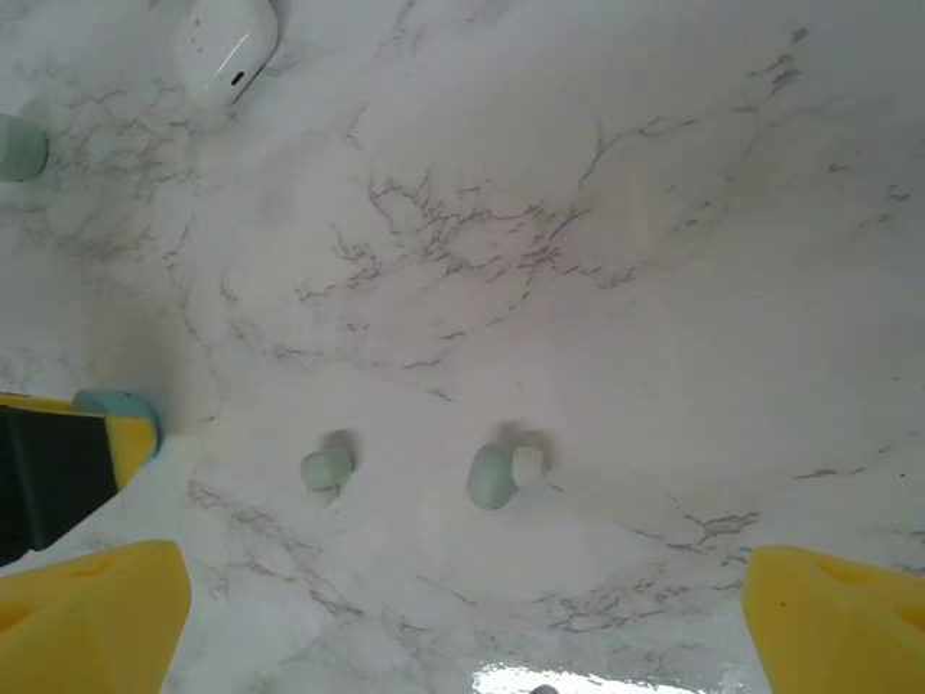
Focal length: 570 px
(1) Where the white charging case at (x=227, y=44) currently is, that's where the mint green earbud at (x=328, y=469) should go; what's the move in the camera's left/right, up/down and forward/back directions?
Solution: 5.0 cm to the left / 17.9 cm up / 2.3 cm forward
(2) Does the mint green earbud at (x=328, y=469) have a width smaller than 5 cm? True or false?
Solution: True
